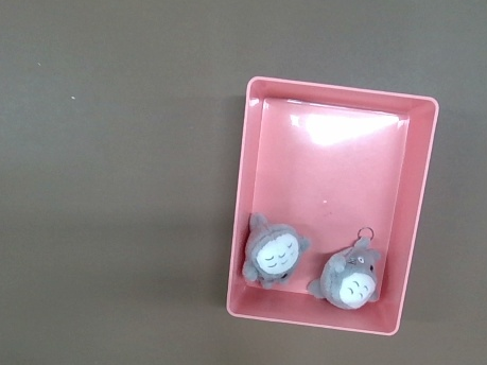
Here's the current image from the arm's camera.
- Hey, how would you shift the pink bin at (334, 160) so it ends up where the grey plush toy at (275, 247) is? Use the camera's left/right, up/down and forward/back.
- left: 3.5 in, down: 5.1 in and back: 1.4 in
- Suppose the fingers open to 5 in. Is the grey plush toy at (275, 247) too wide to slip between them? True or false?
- false
